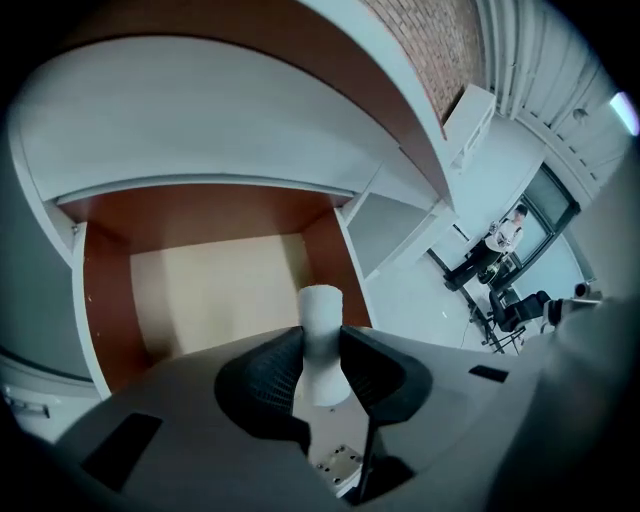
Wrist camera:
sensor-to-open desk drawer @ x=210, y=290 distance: 18 cm.
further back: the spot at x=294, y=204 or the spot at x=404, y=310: The spot at x=404, y=310.
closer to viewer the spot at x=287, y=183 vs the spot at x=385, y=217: The spot at x=287, y=183.
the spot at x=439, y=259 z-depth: 227 cm.
